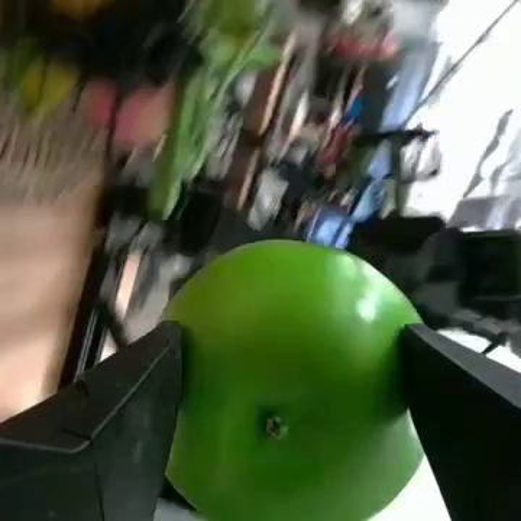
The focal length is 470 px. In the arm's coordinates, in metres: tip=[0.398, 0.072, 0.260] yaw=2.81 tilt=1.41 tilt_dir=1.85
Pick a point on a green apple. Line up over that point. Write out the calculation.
Green apple: at (298, 450)
Spot straight below the gripper: left of the picture
Gap right in the picture ≈ -0.022 m, after correcting for the viewing angle (in raw pixels, the point is right of the landing spot)
Gap up in the picture ≈ 0.012 m
Picture right, in the arm's axes = (cos(yaw), sin(yaw)) = (cos(2.81), sin(2.81)) = (-0.946, 0.326)
Picture up, in the arm's axes = (-sin(yaw), cos(yaw)) = (-0.326, -0.946)
Move = gap right * picture right + gap up * picture up = -0.022 * (-0.946, 0.326) + 0.012 * (-0.326, -0.946) = (0.017, -0.019) m
Target = tip + move = (0.398, 0.072) + (0.017, -0.019) = (0.415, 0.053) m
Length of the move = sqrt(0.017^2 + (-0.019)^2) = 0.025 m
Lined up before the move (within 0.02 m)? 0.025 >= 0.02, so no
